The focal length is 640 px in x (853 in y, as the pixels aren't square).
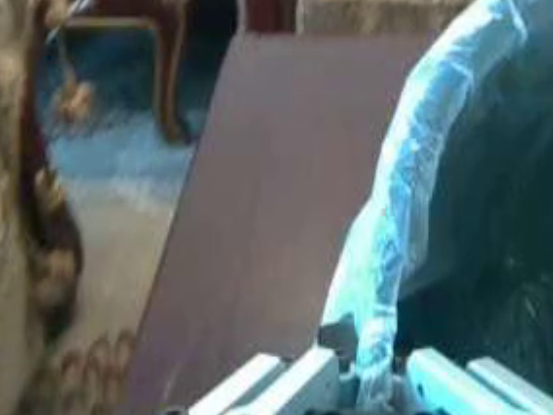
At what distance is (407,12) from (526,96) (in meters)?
1.325

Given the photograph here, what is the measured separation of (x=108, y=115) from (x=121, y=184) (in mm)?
246

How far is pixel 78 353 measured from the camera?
1.400 metres

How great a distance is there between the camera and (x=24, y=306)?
1249mm

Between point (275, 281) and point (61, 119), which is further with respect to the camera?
point (61, 119)

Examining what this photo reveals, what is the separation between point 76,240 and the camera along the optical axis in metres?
1.431

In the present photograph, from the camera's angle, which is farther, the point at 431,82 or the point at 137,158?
the point at 137,158

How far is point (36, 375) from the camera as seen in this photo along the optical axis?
4.472 feet

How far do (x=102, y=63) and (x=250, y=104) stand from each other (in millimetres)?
978

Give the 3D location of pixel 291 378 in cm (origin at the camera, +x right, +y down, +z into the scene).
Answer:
(0.4, 2.8, 14.5)

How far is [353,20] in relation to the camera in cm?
149.3

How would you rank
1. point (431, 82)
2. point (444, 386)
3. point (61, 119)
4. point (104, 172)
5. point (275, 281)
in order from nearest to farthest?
point (444, 386) < point (431, 82) < point (275, 281) < point (61, 119) < point (104, 172)

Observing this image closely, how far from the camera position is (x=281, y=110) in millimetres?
977

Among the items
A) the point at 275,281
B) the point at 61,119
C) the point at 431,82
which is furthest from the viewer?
the point at 61,119

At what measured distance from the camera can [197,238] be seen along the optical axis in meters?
0.771

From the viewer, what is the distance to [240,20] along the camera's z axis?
1.597 meters

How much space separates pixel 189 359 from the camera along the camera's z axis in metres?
0.640

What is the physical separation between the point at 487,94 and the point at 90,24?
166.2 cm

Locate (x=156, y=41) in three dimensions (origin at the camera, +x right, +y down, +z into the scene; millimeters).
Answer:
(-320, -340, 1715)

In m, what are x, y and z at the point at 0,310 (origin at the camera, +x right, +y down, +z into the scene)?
(-0.469, 0.129, 1.141)

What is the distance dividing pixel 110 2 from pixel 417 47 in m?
0.933

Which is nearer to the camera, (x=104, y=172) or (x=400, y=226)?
(x=400, y=226)

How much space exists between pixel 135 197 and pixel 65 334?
0.387 meters
